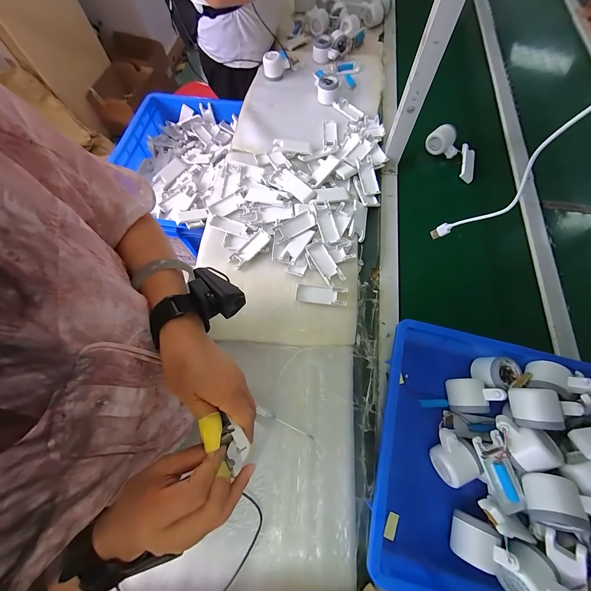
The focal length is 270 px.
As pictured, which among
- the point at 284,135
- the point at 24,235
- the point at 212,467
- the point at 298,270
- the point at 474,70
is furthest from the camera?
the point at 474,70

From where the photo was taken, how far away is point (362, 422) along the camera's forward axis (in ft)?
1.576

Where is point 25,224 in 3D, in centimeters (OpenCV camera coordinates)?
(-17.5, -4.6, 17.4)

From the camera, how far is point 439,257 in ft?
2.487

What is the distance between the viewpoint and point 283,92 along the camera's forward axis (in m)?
0.818

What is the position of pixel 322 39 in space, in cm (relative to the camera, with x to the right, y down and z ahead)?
(8.6, -80.2, 84.2)

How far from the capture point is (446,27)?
1.502ft

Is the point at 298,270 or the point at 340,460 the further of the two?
the point at 298,270

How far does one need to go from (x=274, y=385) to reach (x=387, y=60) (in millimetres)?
1078

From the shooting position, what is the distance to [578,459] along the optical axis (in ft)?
1.237

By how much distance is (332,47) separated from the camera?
858mm

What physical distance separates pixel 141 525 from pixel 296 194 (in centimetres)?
59.6

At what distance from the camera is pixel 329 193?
63.1 centimetres

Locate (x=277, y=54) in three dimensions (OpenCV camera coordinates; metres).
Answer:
(-0.052, -0.721, 0.802)

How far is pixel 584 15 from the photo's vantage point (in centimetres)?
101.4

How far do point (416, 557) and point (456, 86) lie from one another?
1678 mm

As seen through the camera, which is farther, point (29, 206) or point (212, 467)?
point (212, 467)

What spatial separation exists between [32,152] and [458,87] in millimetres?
1641

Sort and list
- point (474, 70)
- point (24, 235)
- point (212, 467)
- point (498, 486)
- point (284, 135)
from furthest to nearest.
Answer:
point (474, 70)
point (284, 135)
point (498, 486)
point (212, 467)
point (24, 235)

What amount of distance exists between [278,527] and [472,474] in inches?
12.08

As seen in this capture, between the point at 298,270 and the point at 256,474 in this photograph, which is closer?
the point at 256,474

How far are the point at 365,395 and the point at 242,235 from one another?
420 mm

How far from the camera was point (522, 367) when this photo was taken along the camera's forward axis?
45.9cm
